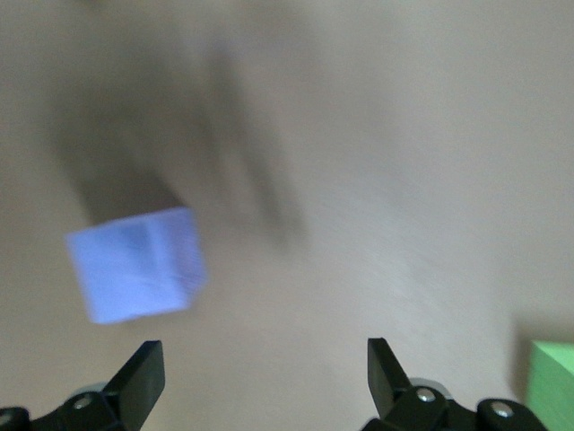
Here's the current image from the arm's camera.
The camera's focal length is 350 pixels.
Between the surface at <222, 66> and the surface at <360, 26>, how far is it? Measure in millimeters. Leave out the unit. 103
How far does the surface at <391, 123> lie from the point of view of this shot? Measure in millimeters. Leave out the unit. 255
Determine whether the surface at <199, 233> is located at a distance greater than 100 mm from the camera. yes
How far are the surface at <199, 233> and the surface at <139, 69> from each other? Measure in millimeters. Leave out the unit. 127
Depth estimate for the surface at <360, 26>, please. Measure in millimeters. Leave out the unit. 245
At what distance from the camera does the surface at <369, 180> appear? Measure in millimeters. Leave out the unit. 260
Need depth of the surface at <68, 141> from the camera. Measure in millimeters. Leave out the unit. 256
